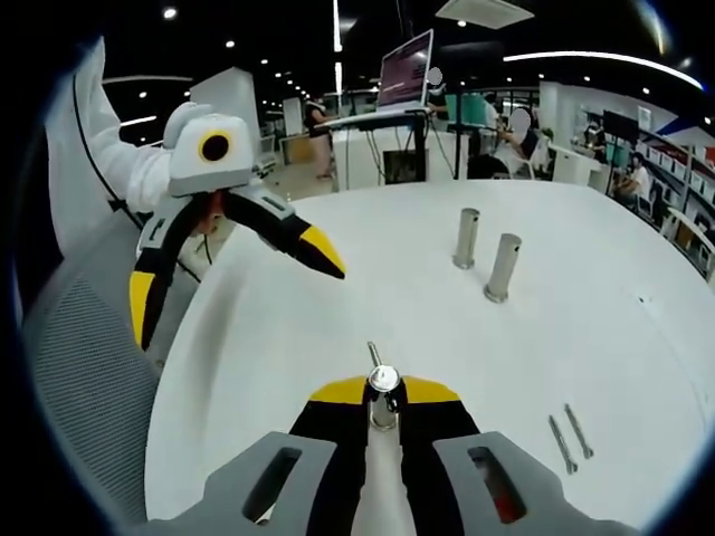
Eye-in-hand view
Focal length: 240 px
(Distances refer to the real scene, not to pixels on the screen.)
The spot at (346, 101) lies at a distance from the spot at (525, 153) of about 414cm.
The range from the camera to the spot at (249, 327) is 20cm.
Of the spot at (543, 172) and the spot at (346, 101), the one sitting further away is the spot at (346, 101).
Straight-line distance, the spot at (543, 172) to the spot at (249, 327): 382cm.
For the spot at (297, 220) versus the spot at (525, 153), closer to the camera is the spot at (297, 220).
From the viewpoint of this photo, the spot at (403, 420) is 7cm away.
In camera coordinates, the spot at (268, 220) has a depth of 18cm.
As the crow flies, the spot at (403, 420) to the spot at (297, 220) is 17cm.
